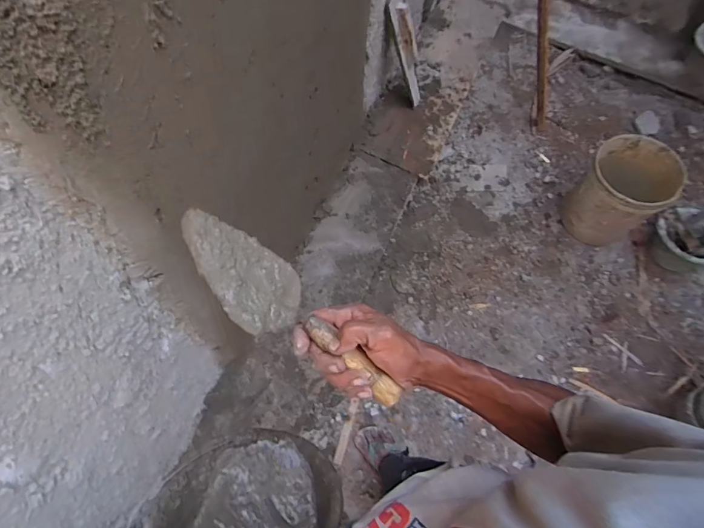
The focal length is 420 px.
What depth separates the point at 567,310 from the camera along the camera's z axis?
1.767 meters

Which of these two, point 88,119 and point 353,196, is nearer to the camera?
point 88,119

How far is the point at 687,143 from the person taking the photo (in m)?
2.151

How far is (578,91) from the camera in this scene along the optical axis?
7.429ft

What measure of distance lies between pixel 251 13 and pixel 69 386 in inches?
28.95

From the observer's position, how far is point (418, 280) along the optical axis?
5.770 feet

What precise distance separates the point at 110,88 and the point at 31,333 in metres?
0.365

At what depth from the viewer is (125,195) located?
656mm

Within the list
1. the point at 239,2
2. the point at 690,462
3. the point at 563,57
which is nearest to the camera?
the point at 690,462

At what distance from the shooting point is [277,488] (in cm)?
75.8

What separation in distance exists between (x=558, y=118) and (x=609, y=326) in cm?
118.6

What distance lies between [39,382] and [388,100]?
1.755 meters

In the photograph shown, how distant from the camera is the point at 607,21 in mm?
2275

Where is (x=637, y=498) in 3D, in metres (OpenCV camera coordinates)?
(0.170, 0.140, 0.250)

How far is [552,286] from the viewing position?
180.9 centimetres

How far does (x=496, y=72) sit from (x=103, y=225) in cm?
220.9

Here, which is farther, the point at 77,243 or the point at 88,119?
the point at 77,243

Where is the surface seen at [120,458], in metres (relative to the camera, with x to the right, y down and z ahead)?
(-0.561, 0.470, 1.015)

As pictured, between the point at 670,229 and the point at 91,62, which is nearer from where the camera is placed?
the point at 91,62

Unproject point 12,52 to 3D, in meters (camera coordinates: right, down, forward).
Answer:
(-0.338, -0.211, 0.417)

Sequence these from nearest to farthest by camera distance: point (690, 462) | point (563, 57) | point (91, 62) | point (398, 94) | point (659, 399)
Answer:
1. point (690, 462)
2. point (91, 62)
3. point (659, 399)
4. point (398, 94)
5. point (563, 57)

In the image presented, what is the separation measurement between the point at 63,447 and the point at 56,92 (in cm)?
65.2

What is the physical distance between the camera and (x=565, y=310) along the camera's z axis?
1765 millimetres
